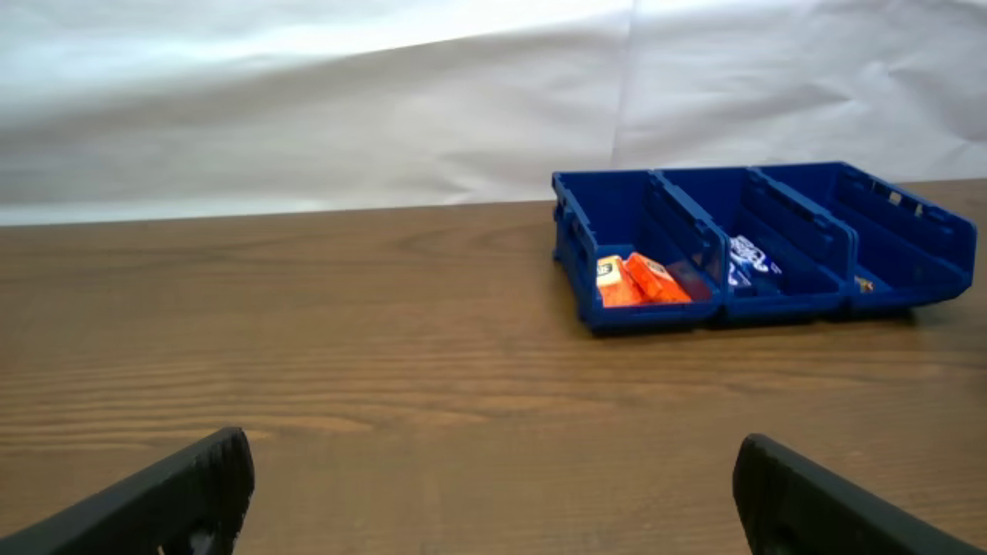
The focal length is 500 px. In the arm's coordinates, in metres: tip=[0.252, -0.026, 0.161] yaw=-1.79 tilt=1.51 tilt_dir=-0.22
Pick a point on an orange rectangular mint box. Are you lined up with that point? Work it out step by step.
Orange rectangular mint box: pixel (663, 292)
Spot straight below the gripper: below the picture
Offset right in the picture ≈ 0.121 m
Offset up in the picture ≈ 0.270 m
Picture right, in the arm's axes = (cos(yaw), sin(yaw)) = (cos(-1.79), sin(-1.79)) = (-0.217, -0.976)
Picture up, in the arm's axes = (-sin(yaw), cos(yaw)) = (0.976, -0.217)
Move = offset right · picture right + offset up · picture up = 0.121 · (-0.217, -0.976) + 0.270 · (0.976, -0.217) = (0.237, -0.177) m
Target = tip + move = (0.252, -0.026) + (0.237, -0.177) = (0.489, -0.203) m
Distance to move = √(0.237² + (-0.177)²) = 0.296 m
Lined up (within 0.02 m)? 0.296 ≥ 0.02, so no
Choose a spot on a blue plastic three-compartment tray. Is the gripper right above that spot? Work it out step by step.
Blue plastic three-compartment tray: pixel (835, 222)
Spot straight below the gripper: below the picture
Offset right in the picture ≈ 0.245 m
Offset up in the picture ≈ 0.296 m
Picture right, in the arm's axes = (cos(yaw), sin(yaw)) = (cos(-1.79), sin(-1.79)) = (-0.217, -0.976)
Picture up, in the arm's axes = (-sin(yaw), cos(yaw)) = (0.976, -0.217)
Move = offset right · picture right + offset up · picture up = 0.245 · (-0.217, -0.976) + 0.296 · (0.976, -0.217) = (0.236, -0.303) m
Target = tip + move = (0.252, -0.026) + (0.236, -0.303) = (0.488, -0.329) m
Distance to move = √(0.236² + (-0.303)²) = 0.384 m
Lined up (within 0.02 m)? 0.384 ≥ 0.02, so no
